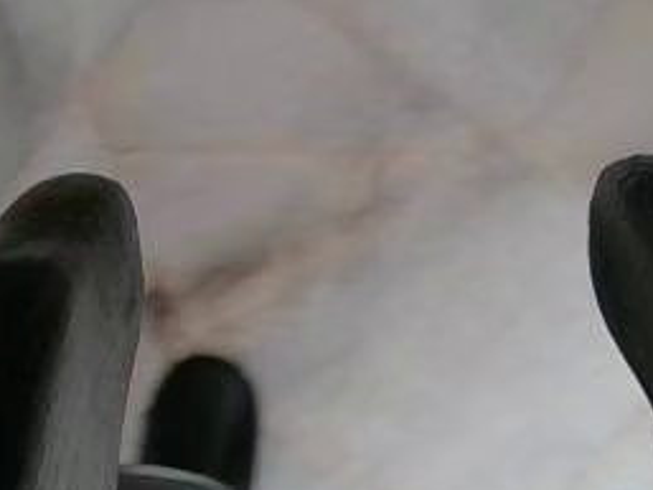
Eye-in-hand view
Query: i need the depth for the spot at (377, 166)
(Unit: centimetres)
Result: 67.2cm
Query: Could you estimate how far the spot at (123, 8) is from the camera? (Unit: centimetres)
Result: 66.6cm
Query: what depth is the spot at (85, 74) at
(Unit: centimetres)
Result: 66.2cm
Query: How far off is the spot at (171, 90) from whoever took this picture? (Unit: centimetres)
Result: 66.5cm
